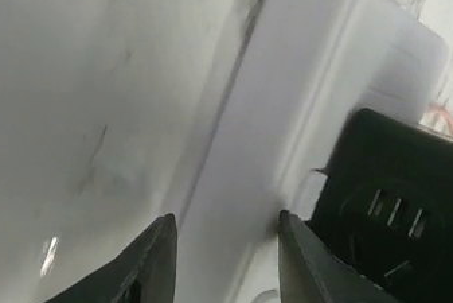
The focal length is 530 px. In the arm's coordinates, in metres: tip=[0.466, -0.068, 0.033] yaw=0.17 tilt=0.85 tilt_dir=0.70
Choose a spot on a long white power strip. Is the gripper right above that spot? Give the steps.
Long white power strip: pixel (335, 49)
Where the gripper would land: (175, 195)
Gap right in the image ≈ 0.029 m
Gap up in the image ≈ 0.047 m
Image right, in the arm's axes = (cos(yaw), sin(yaw)) = (cos(0.17), sin(0.17)) = (0.986, 0.169)
Image up, in the arm's axes = (-sin(yaw), cos(yaw)) = (-0.169, 0.986)
Move = gap right × image right + gap up × image up = 0.029 × (0.986, 0.169) + 0.047 × (-0.169, 0.986) = (0.021, 0.051) m
Goal = tip + move = (0.466, -0.068) + (0.021, 0.051) = (0.487, -0.017) m
Distance to move = √(0.021² + 0.051²) = 0.055 m
Lined up (within 0.02 m)? 0.055 ≥ 0.02, so no
